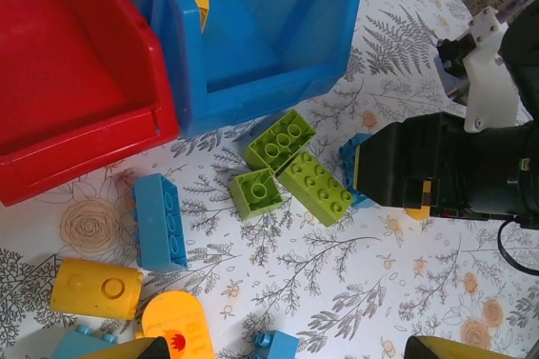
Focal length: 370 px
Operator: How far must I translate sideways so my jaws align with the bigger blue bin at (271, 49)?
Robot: Left by 1.2 cm
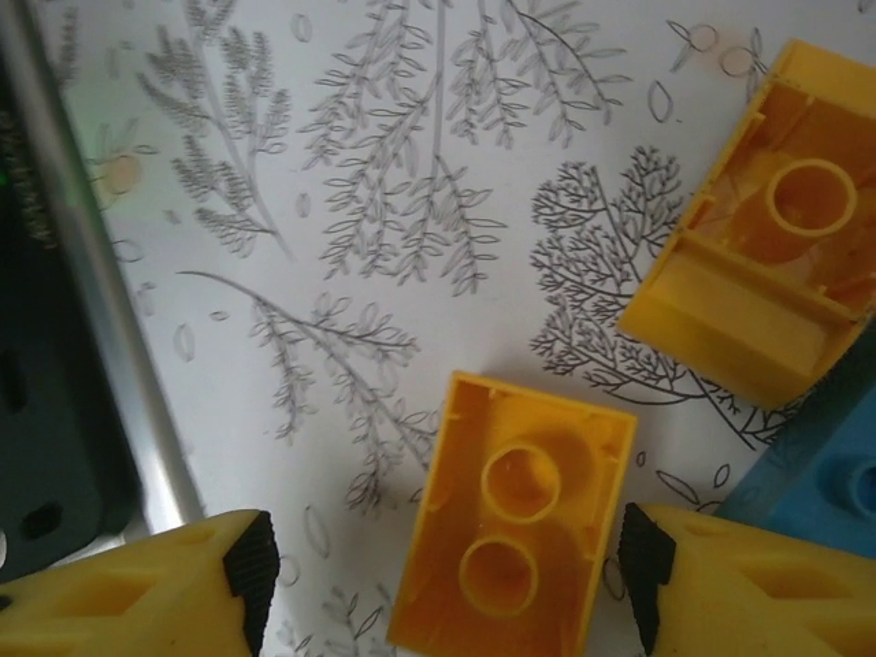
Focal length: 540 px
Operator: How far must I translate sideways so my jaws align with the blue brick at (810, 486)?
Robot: Right by 5.7 cm
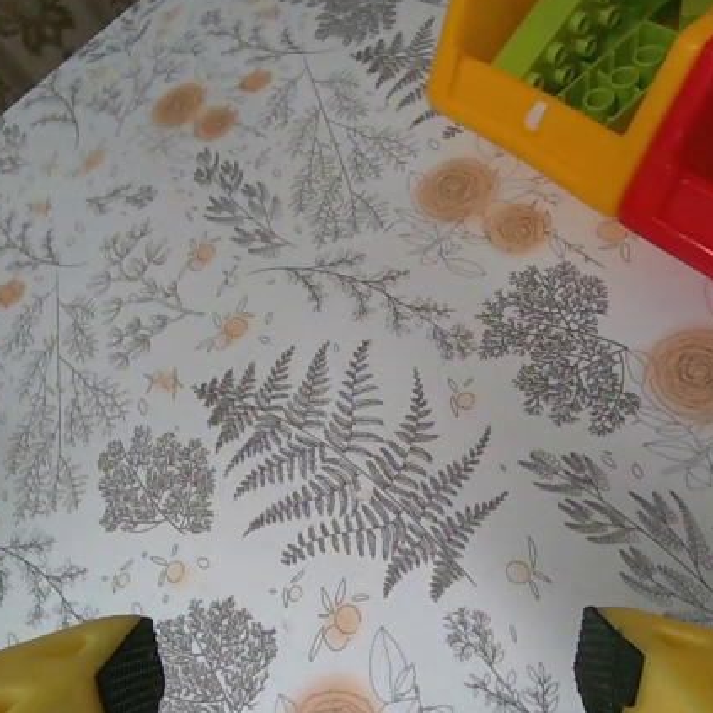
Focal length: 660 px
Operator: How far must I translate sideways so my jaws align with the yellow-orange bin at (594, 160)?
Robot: Right by 9.4 cm
